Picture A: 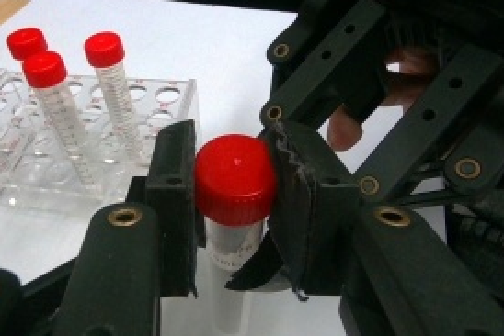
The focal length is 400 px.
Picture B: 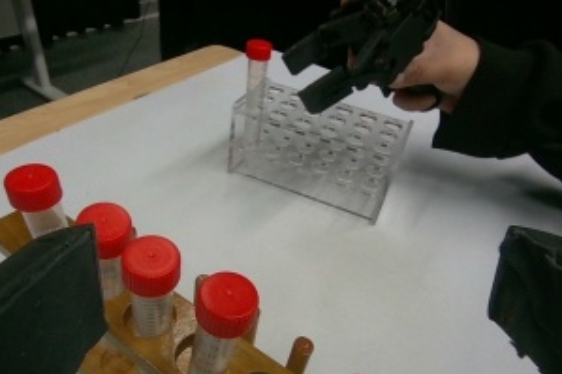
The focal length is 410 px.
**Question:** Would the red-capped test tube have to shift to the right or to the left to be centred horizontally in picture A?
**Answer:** right

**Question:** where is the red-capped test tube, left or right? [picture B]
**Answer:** left

